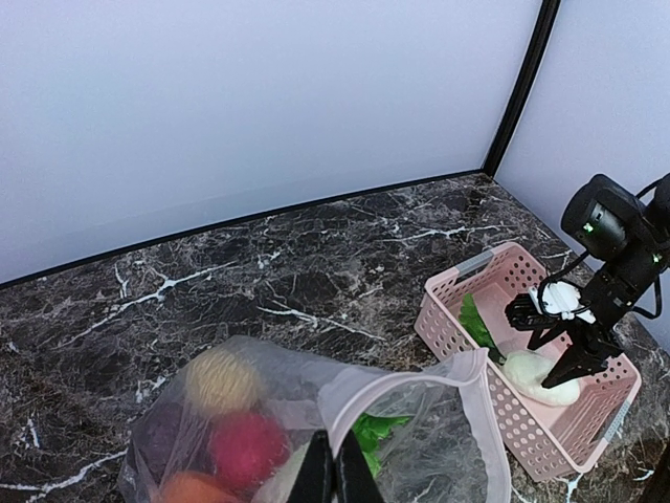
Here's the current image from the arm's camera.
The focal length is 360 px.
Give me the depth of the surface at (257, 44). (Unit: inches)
16.6 inches

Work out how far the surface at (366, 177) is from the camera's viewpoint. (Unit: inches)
27.4 inches

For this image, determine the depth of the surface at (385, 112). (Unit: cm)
60.7 centimeters

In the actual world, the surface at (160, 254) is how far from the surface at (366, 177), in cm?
41.0 centimeters

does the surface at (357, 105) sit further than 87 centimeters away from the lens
no

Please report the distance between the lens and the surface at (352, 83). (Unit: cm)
53.5 centimeters

